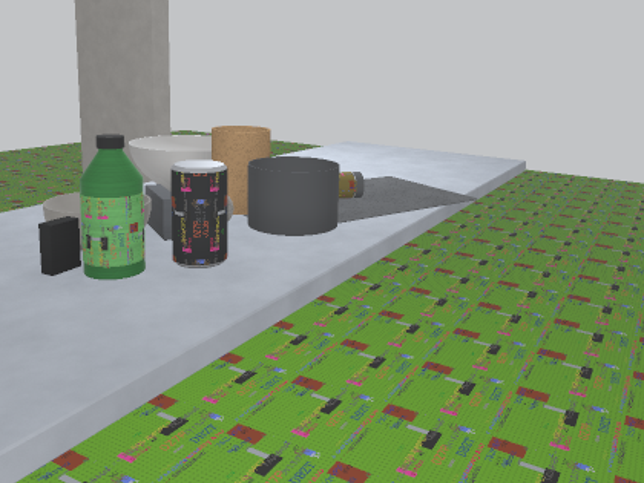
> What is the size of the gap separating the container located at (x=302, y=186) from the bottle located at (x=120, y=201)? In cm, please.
19.4 centimetres
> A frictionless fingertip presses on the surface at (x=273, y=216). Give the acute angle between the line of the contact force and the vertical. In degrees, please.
90 deg
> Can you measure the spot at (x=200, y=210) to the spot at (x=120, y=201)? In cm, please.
8.9 centimetres
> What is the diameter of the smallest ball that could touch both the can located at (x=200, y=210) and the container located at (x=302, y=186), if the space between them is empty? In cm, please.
10.9 centimetres
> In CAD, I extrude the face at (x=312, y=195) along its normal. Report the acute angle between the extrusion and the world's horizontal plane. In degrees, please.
0 deg
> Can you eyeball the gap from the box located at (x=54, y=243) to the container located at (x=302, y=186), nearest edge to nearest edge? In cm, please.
25.2 centimetres
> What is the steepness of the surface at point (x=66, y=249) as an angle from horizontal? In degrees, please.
90 deg
